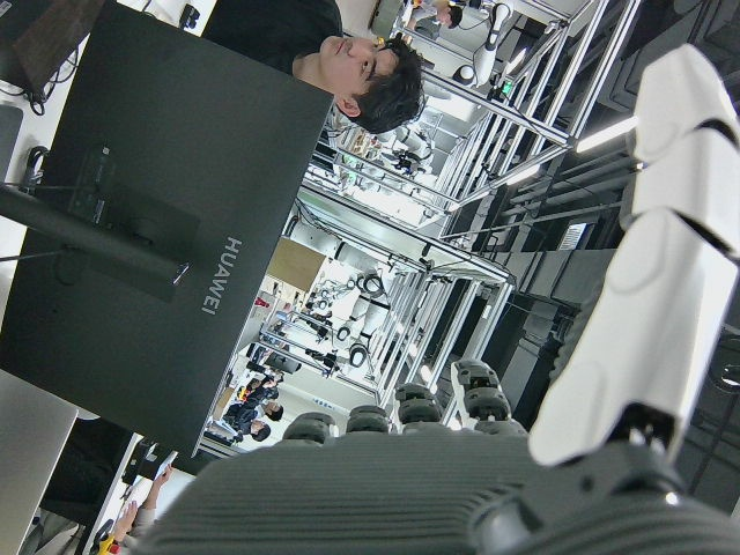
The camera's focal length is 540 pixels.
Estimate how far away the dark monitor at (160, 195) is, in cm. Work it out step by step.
Real size ≈ 52.2 cm
Opposite edges: (79, 404), (219, 47)
Size in pixels = √((219 - 79)² + (404 - 47)²) = 383 px
Distance = focal length · real size / size in pixels = 540 · 52.2 / 383 = 73.6 cm
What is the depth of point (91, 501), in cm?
228.7
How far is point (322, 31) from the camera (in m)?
1.356
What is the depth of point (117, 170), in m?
0.687
